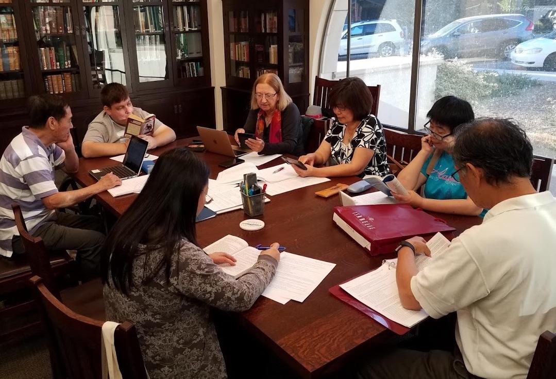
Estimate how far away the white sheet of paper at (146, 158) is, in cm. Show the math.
Edge pixels: (109, 159), (158, 156)
Actual span ≈ 28.9 cm
Apparent span = sqrt((158 - 109)^2 + (159 - 156)^2) = 49 px
Focal length ≈ 460 px
Distance = focal length * actual span / apparent span = 460 * 28.9 / 49 = 271.3 cm
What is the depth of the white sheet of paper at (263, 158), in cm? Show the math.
Edge pixels: (239, 157), (282, 154)
Actual span ≈ 24.9 cm
Apparent span = sqrt((282 - 239)^2 + (157 - 154)^2) = 43 px
Distance = focal length * actual span / apparent span = 460 * 24.9 / 43 = 266.4 cm
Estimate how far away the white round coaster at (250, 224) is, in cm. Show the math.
Edge pixels: (239, 224), (264, 224)
Actual span ≈ 9.7 cm
Apparent span = 264 - 239 = 25 px
Distance = focal length * actual span / apparent span = 460 * 9.7 / 25 = 178.5 cm
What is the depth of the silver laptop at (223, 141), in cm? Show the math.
Edge pixels: (200, 139), (248, 151)
Actual span ≈ 29.0 cm
Apparent span = sqrt((248 - 200)^2 + (151 - 139)^2) = 49 px
Distance = focal length * actual span / apparent span = 460 * 29.0 / 49 = 272.2 cm
